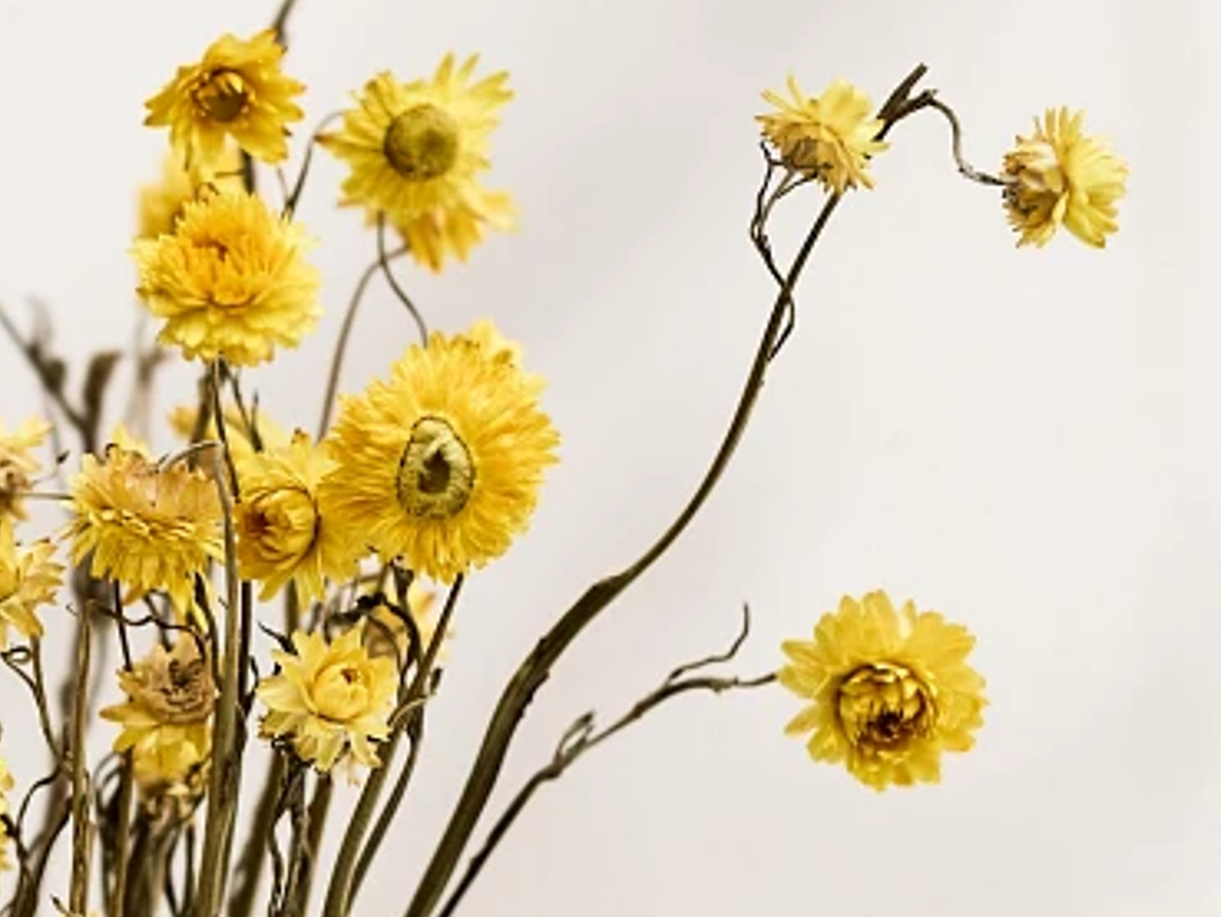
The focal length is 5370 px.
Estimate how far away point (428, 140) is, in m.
1.262
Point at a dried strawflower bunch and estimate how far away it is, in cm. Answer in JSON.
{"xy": [87, 584], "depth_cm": 127.5}
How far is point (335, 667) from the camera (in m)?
1.240
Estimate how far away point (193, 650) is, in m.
1.276
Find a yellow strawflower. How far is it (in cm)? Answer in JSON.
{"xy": [441, 455], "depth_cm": 121.0}
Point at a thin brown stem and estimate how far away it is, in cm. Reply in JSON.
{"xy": [574, 630], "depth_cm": 122.9}
